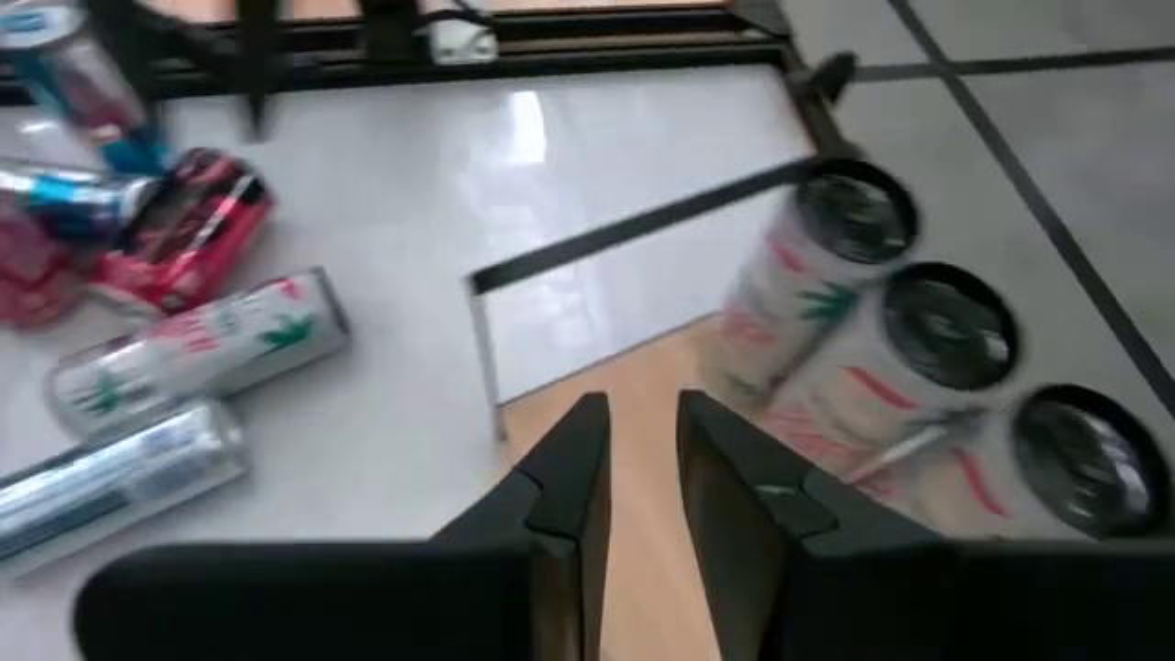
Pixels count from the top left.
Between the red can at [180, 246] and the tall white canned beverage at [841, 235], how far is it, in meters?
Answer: around 0.383m
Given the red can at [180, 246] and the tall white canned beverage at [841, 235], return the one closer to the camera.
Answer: the tall white canned beverage
